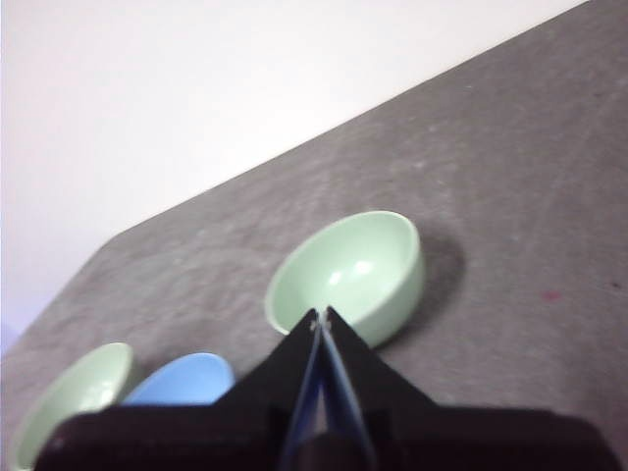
How far laterally do the gripper fingers have to travel to be aligned with the pale green bowl at pixel (349, 276), in inches? No need to be exact. It comes to 1 inch right.
Looking at this frame, how far are the fingertips from the blue bowl at pixel (182, 380), in inches? No need to be exact. Distance is 11 inches.
